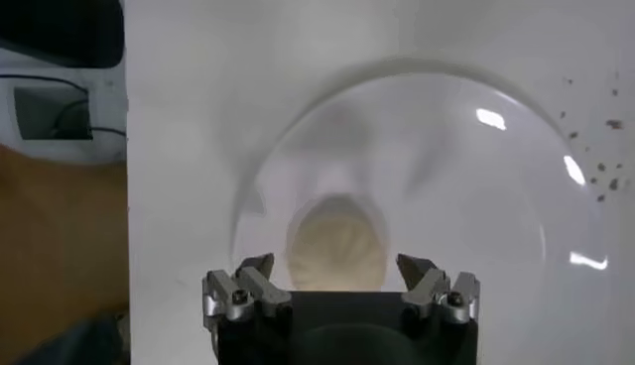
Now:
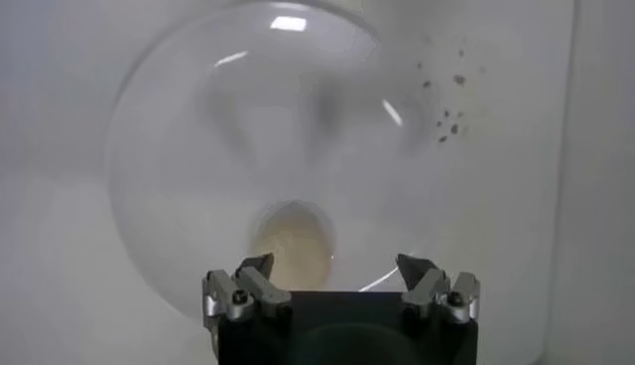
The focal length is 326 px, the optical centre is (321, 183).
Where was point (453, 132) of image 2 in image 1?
[613, 186]
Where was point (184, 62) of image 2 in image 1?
[308, 151]
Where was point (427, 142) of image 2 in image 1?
[583, 205]
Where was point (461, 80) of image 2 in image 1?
[618, 126]
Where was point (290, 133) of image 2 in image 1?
[421, 211]
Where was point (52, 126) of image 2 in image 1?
[182, 229]
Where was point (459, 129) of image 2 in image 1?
[620, 183]
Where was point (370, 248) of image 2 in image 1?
[522, 334]
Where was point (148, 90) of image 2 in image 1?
[274, 185]
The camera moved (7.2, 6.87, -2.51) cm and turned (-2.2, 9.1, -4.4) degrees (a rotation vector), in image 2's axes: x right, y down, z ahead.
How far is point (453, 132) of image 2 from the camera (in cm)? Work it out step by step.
In image 1: (613, 186)
Lens distortion: small
Without the rotation = (613, 186) rotated by (2.2, -9.1, 4.4) degrees = (530, 192)
Shift in x = 530 - 453 = 77 px
Pixels from centre = 530 - 321 = 209 px
Depth = (focal length · move right - pixels from centre · move ahead) / shift = (326 · 7.2 - 209 · (-2.51)) / 77 = (2347.2 - (-524.59)) / 77 = 2871.79 / 77 = 37.3 cm
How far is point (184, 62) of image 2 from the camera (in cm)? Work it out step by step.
In image 1: (308, 151)
Lens distortion: small
Without the rotation = (308, 151) rotated by (2.2, -9.1, 4.4) degrees = (258, 135)
Shift in x = 258 - 184 = 74 px
Pixels from centre = 258 - 321 = -63 px
Depth = (focal length · move right - pixels from centre · move ahead) / shift = (326 · 7.2 - (-63) · (-2.51)) / 74 = (2347.2 - 158.13) / 74 = 2189.07 / 74 = 29.6 cm
